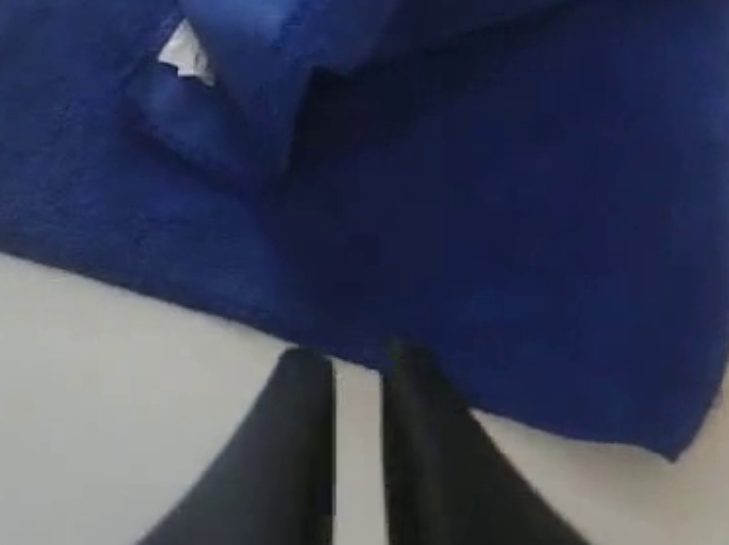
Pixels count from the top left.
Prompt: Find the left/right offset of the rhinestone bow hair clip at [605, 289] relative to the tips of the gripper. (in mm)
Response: I don't see any rhinestone bow hair clip in this image.

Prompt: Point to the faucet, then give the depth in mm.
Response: I can't answer that: there isn't a faucet in the photo.

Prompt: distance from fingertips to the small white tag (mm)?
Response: 220 mm

